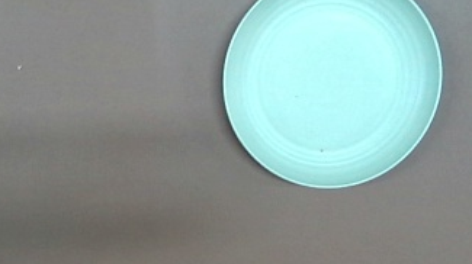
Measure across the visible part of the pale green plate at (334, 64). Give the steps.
Physical size ≈ 22.3 cm
Opposite edges: (224, 78), (440, 78)
Size in pixels = 440 − 224 = 216 px
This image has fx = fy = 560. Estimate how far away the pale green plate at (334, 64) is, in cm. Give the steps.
Distance = focal length × physical size / size in pixels = 560 × 22.3 / 216 = 57.8 cm
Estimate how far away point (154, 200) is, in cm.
64.0
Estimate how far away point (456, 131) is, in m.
0.606
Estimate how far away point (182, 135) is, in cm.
62.2
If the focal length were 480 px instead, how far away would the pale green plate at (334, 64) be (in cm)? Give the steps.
Distance = focal length × physical size / size in pixels = 480 × 22.3 / 216 = 49.6 cm
